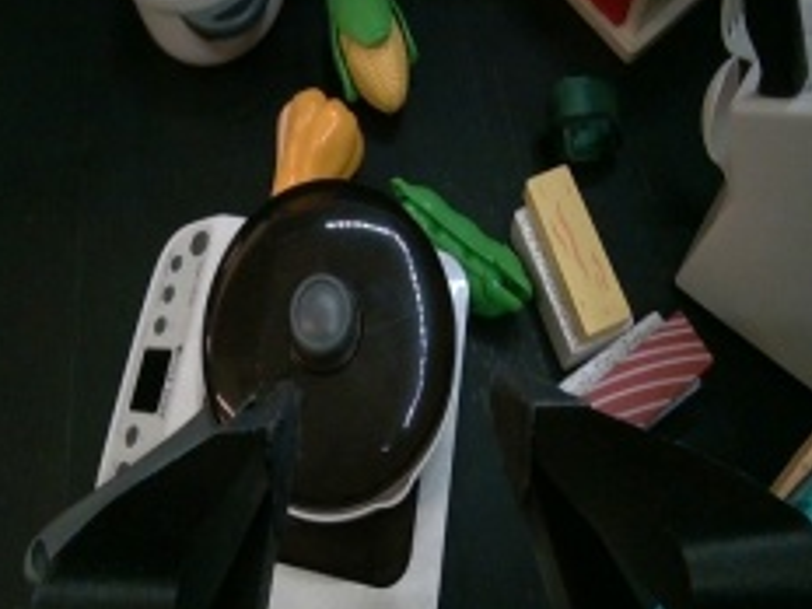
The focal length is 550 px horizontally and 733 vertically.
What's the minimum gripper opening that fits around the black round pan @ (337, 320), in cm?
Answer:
10.6 cm
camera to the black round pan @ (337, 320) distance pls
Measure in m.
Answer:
0.217 m
